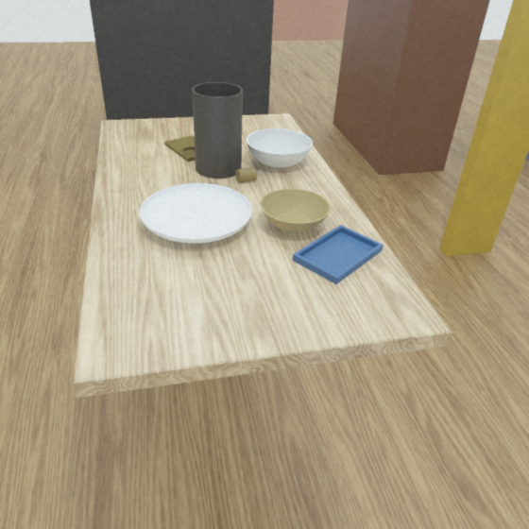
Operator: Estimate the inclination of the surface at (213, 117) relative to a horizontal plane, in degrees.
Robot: 90
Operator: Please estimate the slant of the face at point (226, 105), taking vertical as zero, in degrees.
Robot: 0
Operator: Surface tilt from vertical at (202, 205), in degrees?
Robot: 90
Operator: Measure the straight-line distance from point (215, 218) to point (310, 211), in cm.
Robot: 17.8
